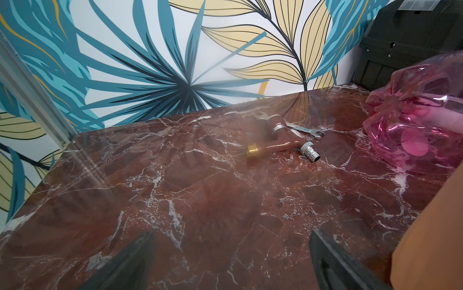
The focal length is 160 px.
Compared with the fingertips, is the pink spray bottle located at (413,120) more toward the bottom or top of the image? Top.
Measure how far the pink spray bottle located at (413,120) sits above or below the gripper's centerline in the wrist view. Up by 21 millimeters.
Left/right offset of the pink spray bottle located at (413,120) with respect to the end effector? Right by 228 millimeters.
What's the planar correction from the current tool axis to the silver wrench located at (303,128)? Right by 149 millimeters, down by 36 millimeters.
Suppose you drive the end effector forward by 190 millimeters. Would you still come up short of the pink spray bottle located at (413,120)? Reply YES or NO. NO.
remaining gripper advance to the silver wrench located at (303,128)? 251 millimeters.
